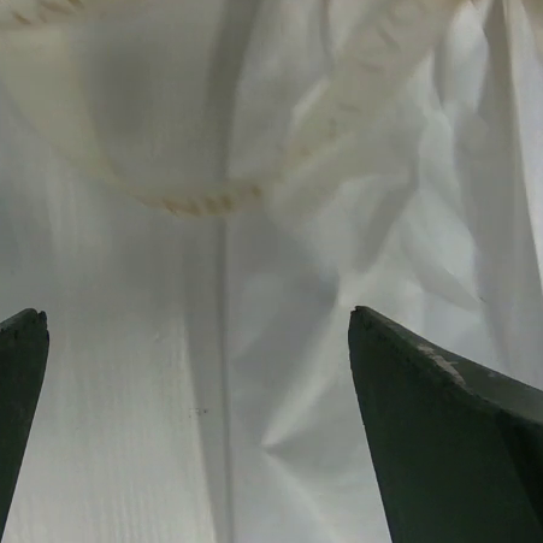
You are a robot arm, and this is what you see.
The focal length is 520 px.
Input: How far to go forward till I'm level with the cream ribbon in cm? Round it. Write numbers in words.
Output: seven centimetres
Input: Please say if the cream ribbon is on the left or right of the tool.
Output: left
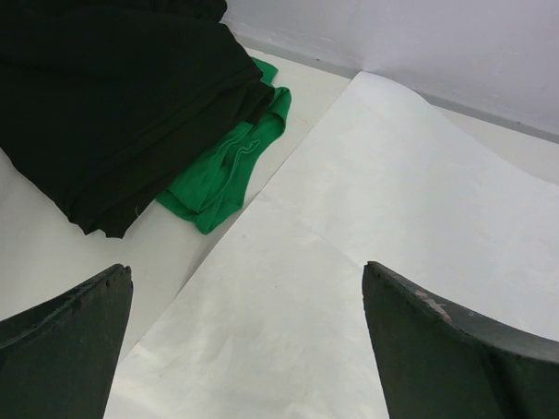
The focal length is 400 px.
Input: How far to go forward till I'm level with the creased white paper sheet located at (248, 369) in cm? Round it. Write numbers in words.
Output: four centimetres
